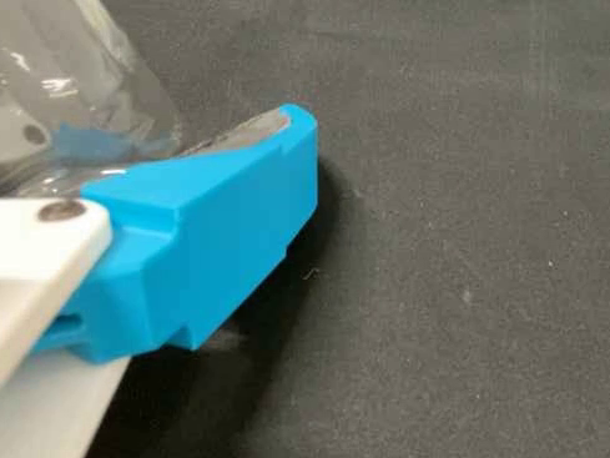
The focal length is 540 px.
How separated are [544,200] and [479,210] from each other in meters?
0.03

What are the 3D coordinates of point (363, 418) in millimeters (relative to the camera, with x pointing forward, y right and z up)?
(145, 16, -51)

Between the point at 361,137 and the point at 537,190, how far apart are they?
6.7 centimetres

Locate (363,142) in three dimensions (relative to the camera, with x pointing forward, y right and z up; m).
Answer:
(0.206, 0.022, 0.033)

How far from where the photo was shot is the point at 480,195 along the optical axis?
0.19 m

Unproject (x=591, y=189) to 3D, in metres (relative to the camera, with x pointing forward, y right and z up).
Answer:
(0.193, 0.104, 0.014)

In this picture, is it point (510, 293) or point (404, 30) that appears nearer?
point (510, 293)

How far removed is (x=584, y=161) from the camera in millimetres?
202

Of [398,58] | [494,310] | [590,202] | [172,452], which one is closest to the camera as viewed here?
[172,452]

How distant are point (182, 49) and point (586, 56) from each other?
0.18m

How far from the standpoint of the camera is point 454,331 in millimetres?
160

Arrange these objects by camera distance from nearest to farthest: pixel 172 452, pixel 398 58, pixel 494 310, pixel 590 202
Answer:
1. pixel 172 452
2. pixel 494 310
3. pixel 590 202
4. pixel 398 58

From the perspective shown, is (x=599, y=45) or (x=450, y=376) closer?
(x=450, y=376)

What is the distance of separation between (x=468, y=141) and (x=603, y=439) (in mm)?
112

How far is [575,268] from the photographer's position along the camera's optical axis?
0.569ft

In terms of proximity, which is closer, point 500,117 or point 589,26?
point 500,117

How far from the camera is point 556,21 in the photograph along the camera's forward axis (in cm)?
25.4

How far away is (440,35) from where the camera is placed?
24.7cm

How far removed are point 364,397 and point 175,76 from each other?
0.15 meters

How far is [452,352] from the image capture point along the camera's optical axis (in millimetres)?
156

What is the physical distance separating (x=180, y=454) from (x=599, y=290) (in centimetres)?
13.3

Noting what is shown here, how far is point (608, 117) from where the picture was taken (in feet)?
0.71

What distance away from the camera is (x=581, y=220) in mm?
185
